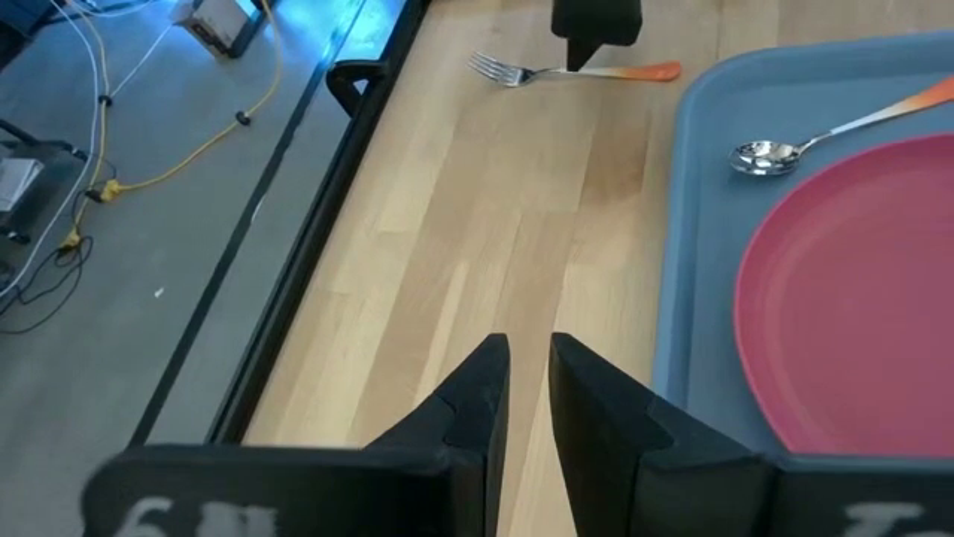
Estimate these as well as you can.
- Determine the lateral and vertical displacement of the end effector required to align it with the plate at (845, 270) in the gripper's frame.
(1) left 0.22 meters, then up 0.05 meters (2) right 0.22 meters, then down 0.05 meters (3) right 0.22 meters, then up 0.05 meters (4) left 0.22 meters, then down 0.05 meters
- (2)
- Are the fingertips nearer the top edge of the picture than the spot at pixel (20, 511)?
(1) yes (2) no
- (1)
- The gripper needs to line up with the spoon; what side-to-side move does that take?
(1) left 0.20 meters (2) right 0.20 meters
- (2)
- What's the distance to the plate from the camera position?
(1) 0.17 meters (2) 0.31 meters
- (2)
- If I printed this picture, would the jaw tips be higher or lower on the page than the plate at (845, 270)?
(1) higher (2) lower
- (2)
